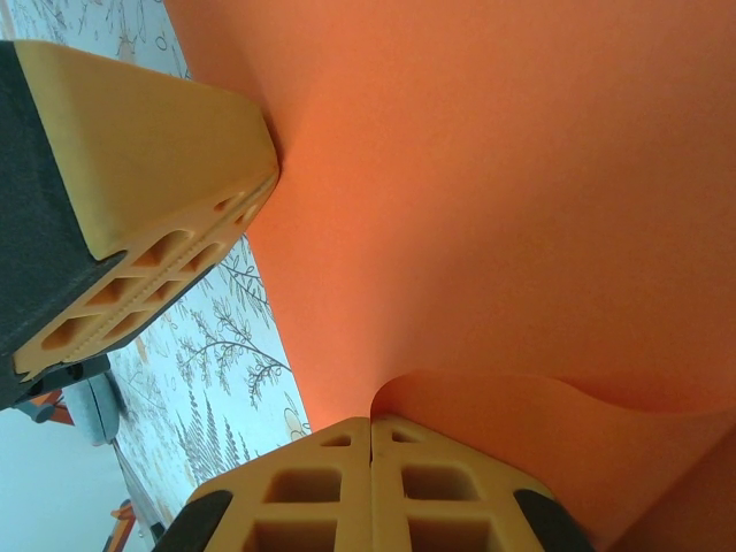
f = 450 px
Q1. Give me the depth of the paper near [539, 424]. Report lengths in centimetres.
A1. The depth is 6.5 centimetres.

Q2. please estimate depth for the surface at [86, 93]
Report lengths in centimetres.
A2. Depth: 6.9 centimetres.

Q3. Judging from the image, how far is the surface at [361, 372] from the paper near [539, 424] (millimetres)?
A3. I'd say 40 millimetres.

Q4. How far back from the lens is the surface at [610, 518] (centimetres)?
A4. It's 6.0 centimetres away.

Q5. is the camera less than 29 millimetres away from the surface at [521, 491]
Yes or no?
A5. no

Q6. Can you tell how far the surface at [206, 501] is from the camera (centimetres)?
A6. 6.2 centimetres or so.

